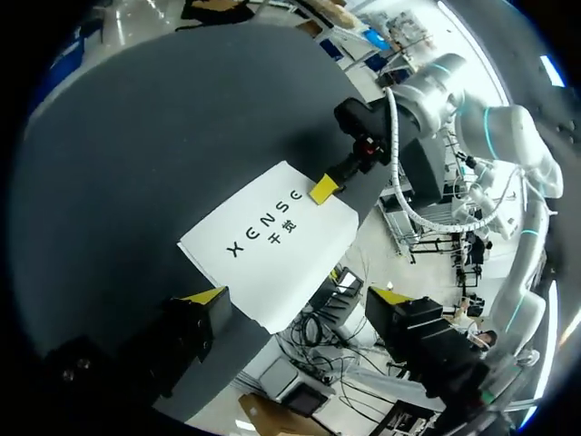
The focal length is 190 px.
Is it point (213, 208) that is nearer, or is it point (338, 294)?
point (213, 208)

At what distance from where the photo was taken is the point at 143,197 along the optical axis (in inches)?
8.03

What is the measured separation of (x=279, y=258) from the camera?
0.21 metres

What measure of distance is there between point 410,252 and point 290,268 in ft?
7.29

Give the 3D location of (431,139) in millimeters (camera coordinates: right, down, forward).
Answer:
(1015, -651, 1099)

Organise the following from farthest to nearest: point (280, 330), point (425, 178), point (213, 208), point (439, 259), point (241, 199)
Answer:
point (439, 259) → point (425, 178) → point (213, 208) → point (241, 199) → point (280, 330)

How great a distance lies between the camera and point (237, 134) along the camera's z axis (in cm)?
29.5

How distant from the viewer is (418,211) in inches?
68.67

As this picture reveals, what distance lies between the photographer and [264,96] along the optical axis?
33.4 cm

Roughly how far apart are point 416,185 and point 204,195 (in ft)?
4.04

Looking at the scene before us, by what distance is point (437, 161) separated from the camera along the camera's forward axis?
1060 millimetres

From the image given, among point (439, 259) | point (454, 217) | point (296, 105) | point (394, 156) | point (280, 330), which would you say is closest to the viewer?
point (280, 330)

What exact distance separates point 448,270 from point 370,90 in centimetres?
406.0

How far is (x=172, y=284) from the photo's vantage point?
21.5 cm

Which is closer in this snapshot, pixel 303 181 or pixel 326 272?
pixel 326 272

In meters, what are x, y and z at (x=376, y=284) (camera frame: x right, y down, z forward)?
(0.737, 0.575, 1.659)

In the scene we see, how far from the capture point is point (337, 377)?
85.1 centimetres

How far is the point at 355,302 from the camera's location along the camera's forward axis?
1.05m

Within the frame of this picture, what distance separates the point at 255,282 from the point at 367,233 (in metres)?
1.59

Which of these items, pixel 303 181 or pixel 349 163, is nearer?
pixel 349 163

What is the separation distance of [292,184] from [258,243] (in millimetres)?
101

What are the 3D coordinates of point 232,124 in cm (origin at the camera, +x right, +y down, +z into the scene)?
(-11.6, -17.6, 29.1)

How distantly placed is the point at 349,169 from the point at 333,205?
0.06 metres
